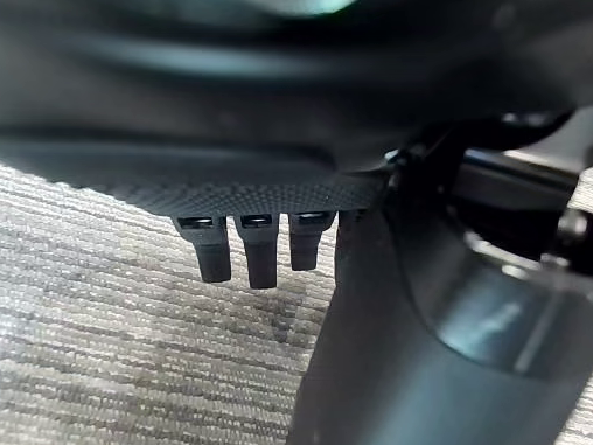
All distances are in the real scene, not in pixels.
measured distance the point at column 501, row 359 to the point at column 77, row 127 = 6.9cm
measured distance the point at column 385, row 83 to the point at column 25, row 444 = 18.6cm
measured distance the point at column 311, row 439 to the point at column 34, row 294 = 15.5cm
